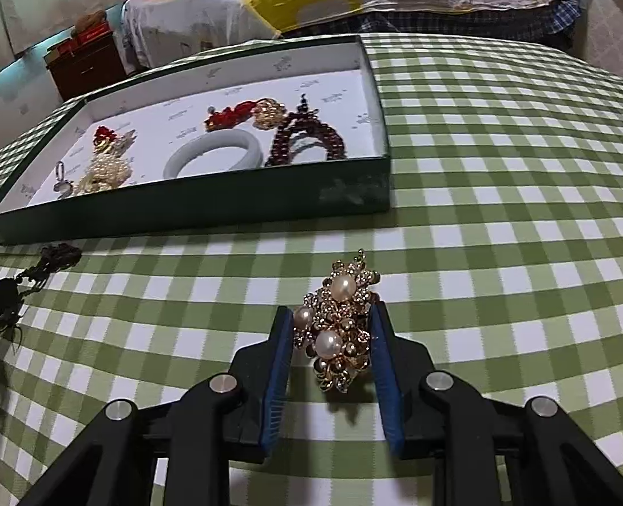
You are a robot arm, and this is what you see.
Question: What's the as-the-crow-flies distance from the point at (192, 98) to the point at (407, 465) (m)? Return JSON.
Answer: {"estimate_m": 0.352}

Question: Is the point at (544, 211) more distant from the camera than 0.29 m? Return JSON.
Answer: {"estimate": false}

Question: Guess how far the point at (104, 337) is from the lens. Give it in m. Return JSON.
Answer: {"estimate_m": 0.152}

